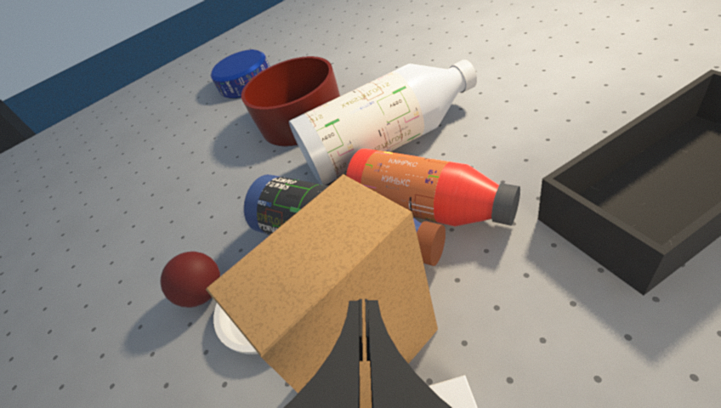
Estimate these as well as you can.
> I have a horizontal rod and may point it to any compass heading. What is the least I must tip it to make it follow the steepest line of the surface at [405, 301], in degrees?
approx. 90 deg
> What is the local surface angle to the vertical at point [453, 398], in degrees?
approx. 90 deg
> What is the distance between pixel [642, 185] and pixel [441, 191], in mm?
approx. 154mm
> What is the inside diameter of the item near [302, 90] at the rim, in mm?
approx. 103mm
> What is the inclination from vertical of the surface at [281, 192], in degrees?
approx. 82 deg
